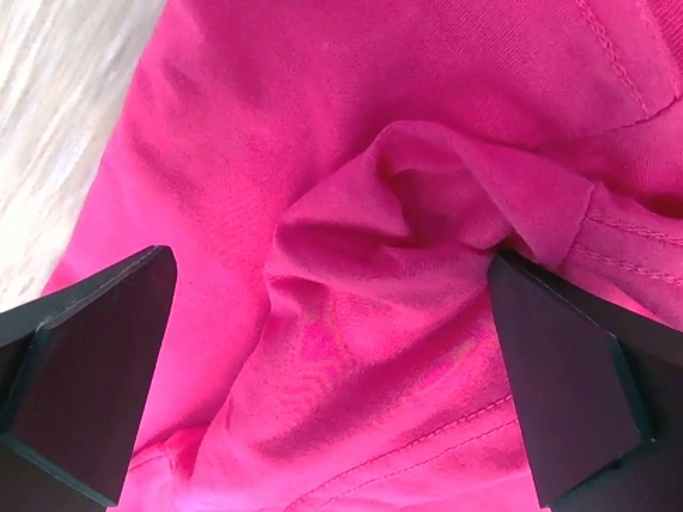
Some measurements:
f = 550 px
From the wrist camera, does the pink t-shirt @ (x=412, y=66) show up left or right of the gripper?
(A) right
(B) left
A
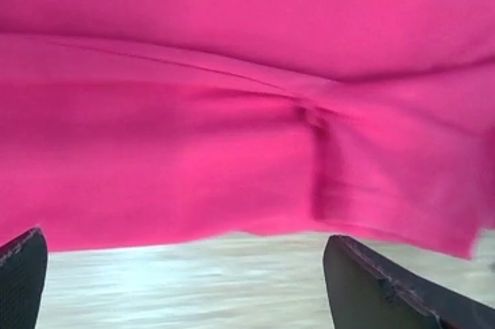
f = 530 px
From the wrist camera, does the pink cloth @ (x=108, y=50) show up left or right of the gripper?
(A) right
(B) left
B
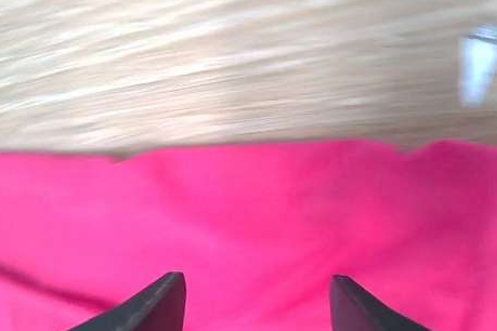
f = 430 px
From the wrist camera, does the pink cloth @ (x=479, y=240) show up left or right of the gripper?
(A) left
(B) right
B
